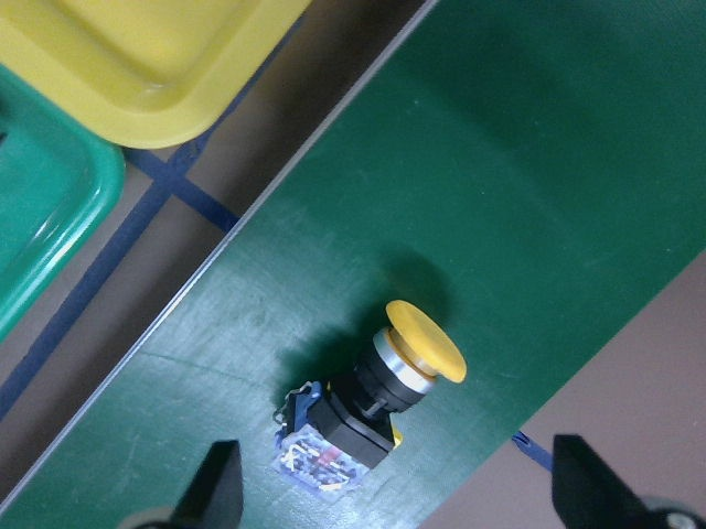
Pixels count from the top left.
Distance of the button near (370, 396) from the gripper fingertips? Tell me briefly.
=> roughly 1.4 in
